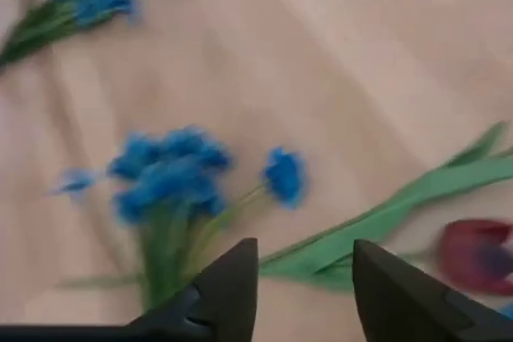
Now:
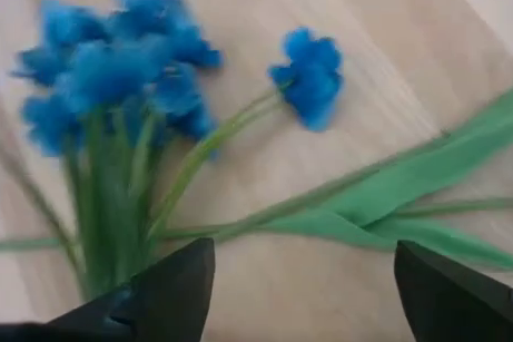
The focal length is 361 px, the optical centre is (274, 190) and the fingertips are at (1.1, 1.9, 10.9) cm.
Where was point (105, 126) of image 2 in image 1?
[158, 209]
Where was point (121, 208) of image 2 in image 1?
[169, 259]
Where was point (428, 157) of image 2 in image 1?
[355, 227]
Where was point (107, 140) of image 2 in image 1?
[160, 218]
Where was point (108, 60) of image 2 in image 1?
[163, 174]
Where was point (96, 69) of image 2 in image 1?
[157, 179]
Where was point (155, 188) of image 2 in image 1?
[188, 246]
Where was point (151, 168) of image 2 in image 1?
[187, 233]
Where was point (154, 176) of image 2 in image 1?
[188, 238]
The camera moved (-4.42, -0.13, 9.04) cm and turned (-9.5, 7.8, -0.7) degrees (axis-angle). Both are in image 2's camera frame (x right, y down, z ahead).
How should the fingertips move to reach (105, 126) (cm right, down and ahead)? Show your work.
In image 1: (158, 209)
Lens distortion: small, but there's too little parallax to triangulate reliably
Depth ≈ 14.5 cm
Right of the camera = (x - centre x) · depth / focal length = (105 - 274) · 14.5 / 361 = -6.8 cm
Down from the camera = (y - centre y) · depth / focal length = (126 - 190) · 14.5 / 361 = -2.6 cm
Offset = (right, down, depth) - fingertips = (-6.8, -2.6, 14.5) - (1.1, 1.9, 10.9) = (-7.9, -4.5, 3.6) cm
Between the fingers? no
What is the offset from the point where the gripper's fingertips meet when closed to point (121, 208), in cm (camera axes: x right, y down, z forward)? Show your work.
In image 1: (169, 259)
Lens distortion: small
Without the rotation = (169, 259) rotated by (9.5, -7.8, 0.7) degrees = (115, 199)
Shift in y = 199 - 208 = -9 px, too small to triangulate
Depth ≈ 15.1 cm
Right of the camera = (x - centre x) · depth / focal length = (121 - 274) · 15.1 / 361 = -6.4 cm
Down from the camera = (y - centre y) · depth / focal length = (208 - 190) · 15.1 / 361 = 0.8 cm
Offset = (right, down, depth) - fingertips = (-6.4, 0.8, 15.1) - (1.1, 1.9, 10.9) = (-7.5, -1.1, 4.2) cm
Between the fingers? no
